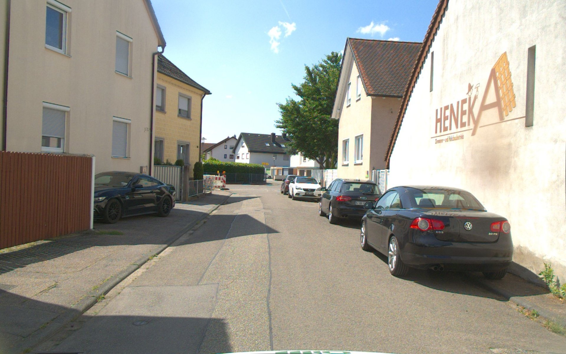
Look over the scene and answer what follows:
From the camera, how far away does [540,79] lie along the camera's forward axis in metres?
7.39

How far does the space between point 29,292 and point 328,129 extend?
3219 centimetres

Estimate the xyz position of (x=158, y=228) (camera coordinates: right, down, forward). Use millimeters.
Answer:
(-3441, 1390, 12712)

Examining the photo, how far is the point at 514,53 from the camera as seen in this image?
8.23 m

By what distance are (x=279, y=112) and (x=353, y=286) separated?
3616cm

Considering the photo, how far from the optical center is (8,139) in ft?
40.7

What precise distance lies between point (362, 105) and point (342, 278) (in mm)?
17481

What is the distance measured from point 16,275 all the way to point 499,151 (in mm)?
8134

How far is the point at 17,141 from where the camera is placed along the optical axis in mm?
12732

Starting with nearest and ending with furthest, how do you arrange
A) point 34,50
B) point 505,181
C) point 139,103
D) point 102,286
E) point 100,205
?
1. point 102,286
2. point 505,181
3. point 100,205
4. point 34,50
5. point 139,103

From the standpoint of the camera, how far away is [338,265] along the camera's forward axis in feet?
26.7

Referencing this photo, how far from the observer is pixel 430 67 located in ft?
41.5

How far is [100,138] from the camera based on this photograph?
53.0ft

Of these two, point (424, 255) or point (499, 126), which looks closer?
point (424, 255)

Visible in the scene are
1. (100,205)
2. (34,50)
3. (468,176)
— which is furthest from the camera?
(34,50)

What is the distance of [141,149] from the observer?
18.7 m

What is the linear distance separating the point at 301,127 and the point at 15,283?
106 feet

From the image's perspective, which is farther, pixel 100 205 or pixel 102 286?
pixel 100 205

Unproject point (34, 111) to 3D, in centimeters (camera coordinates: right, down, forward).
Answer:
(-709, -168, 1334)

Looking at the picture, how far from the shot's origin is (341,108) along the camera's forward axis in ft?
95.6

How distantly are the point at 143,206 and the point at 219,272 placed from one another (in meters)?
7.69

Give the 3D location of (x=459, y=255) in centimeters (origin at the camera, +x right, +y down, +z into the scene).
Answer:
(246, 110, 680)
